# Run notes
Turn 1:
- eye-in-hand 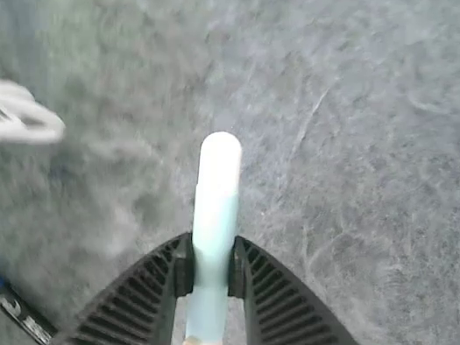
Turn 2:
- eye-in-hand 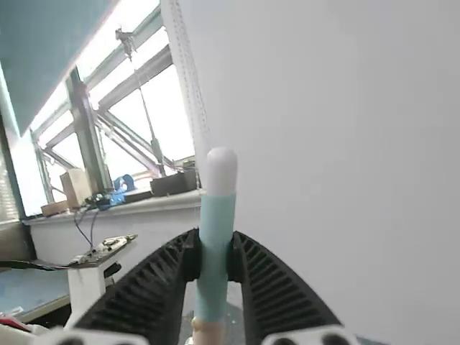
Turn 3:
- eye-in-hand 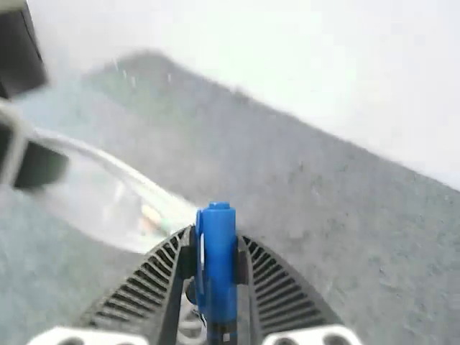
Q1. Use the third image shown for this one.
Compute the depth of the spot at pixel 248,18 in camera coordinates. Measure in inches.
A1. I'd estimate 18.4 inches.

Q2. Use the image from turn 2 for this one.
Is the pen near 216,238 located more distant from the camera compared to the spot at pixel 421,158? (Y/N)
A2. N.

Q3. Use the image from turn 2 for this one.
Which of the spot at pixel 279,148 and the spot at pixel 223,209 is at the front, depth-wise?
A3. The spot at pixel 223,209 is the nearer one.

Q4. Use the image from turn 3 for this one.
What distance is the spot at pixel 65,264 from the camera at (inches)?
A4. It's 12.8 inches away.

